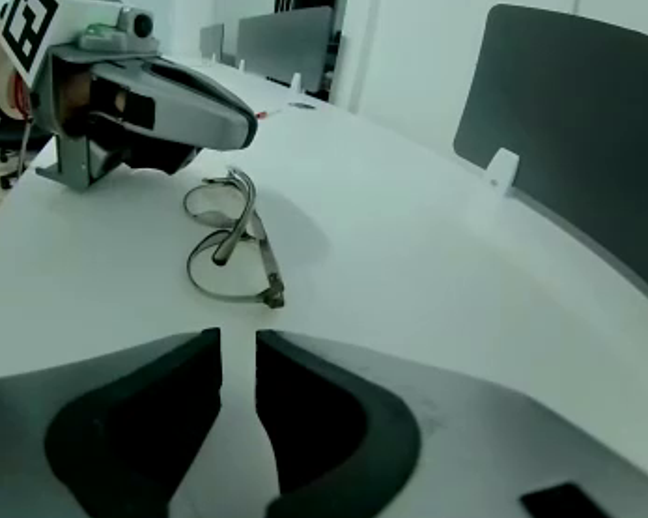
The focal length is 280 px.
**Question:** Depth reading at point [112, 397] in cm? Digits only.
**Answer:** 5.5

**Question:** Quick one: depth of point [172, 53] in cm? Digits only.
**Answer:** 186.6

**Question:** Depth reading at point [495, 167] in cm? Digits only.
**Answer:** 39.1

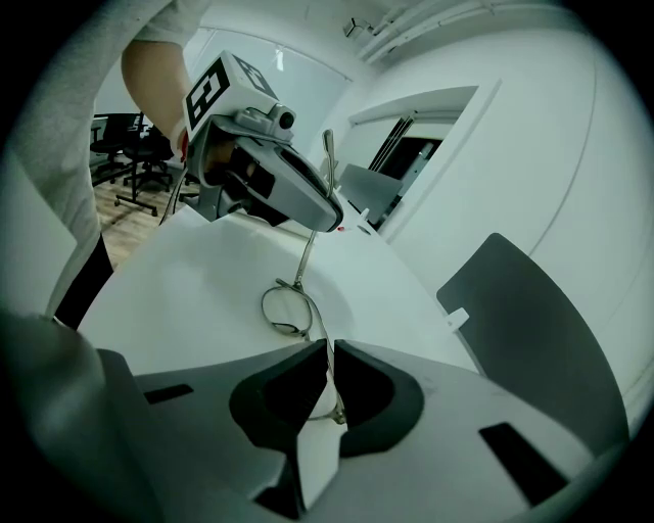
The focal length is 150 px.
**Question:** Depth reading at point [394, 151] in cm? Digits only.
**Answer:** 115.6

**Question:** Quick one: depth of point [395, 208] in cm? Digits only.
**Answer:** 71.9

**Question:** Depth reading at point [414, 312] in cm? Digits only.
**Answer:** 29.1

